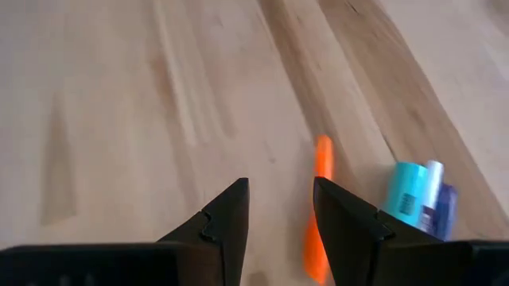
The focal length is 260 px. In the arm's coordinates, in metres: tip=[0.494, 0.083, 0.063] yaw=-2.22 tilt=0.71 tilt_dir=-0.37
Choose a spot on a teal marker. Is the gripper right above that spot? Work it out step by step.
Teal marker: at (407, 189)
Where the gripper would land: (298, 201)
Error right in the image ≈ 0.064 m
Error up in the image ≈ 0.005 m
Image right, in the arm's axes = (cos(yaw), sin(yaw)) = (cos(-2.22), sin(-2.22)) = (-0.605, -0.797)
Image up, in the arm's axes = (-sin(yaw), cos(yaw)) = (0.797, -0.605)
Move = error right × image right + error up × image up = 0.064 × (-0.605, -0.797) + 0.005 × (0.797, -0.605) = (-0.035, -0.054) m
New position = tip + move = (0.494, 0.083) + (-0.035, -0.054) = (0.459, 0.029) m
Length of the move = √((-0.035)² + (-0.054)²) = 0.064 m
Lined up (within 0.02 m)? 0.064 ≥ 0.02, so no
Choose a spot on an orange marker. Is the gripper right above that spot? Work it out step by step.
Orange marker: at (315, 249)
Where the gripper would land: (298, 201)
Error right in the image ≈ 0.009 m
Error up in the image ≈ -0.028 m
Image right, in the arm's axes = (cos(yaw), sin(yaw)) = (cos(-2.22), sin(-2.22)) = (-0.605, -0.797)
Image up, in the arm's axes = (-sin(yaw), cos(yaw)) = (0.797, -0.605)
Move = error right × image right + error up × image up = 0.009 × (-0.605, -0.797) + (-0.028) × (0.797, -0.605) = (-0.028, 0.010) m
New position = tip + move = (0.494, 0.083) + (-0.028, 0.010) = (0.466, 0.093) m
Length of the move = √((-0.028)² + 0.010²) = 0.030 m
Lined up (within 0.02 m)? 0.030 ≥ 0.02, so no
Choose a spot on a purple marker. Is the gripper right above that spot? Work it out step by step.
Purple marker: at (443, 210)
Where the gripper would land: (298, 201)
Error right in the image ≈ 0.083 m
Error up in the image ≈ -0.007 m
Image right, in the arm's axes = (cos(yaw), sin(yaw)) = (cos(-2.22), sin(-2.22)) = (-0.605, -0.797)
Image up, in the arm's axes = (-sin(yaw), cos(yaw)) = (0.797, -0.605)
Move = error right × image right + error up × image up = 0.083 × (-0.605, -0.797) + (-0.007) × (0.797, -0.605) = (-0.056, -0.062) m
New position = tip + move = (0.494, 0.083) + (-0.056, -0.062) = (0.438, 0.021) m
Length of the move = √((-0.056)² + (-0.062)²) = 0.084 m
Lined up (within 0.02 m)? 0.084 ≥ 0.02, so no
